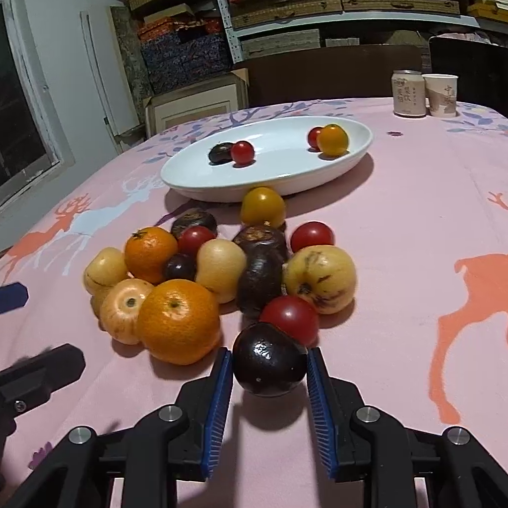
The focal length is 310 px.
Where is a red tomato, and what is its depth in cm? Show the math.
Pixel: (291, 318)
Endpoints: (268, 303), (318, 330)
Size in the image = √((318 − 268)² + (330 − 303)²) = 57 px
Actual size ≈ 2.9 cm
Depth = focal length × actual size / size in the image = 310 × 2.9 / 57 = 15.8 cm
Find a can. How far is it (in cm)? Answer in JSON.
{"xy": [408, 94], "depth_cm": 44.1}
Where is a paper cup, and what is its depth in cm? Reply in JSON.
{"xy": [441, 95], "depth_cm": 42.6}
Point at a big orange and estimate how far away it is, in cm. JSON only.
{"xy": [179, 321], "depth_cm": 14.7}
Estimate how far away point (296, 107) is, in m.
0.620
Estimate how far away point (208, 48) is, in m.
1.270
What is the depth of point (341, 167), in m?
0.264
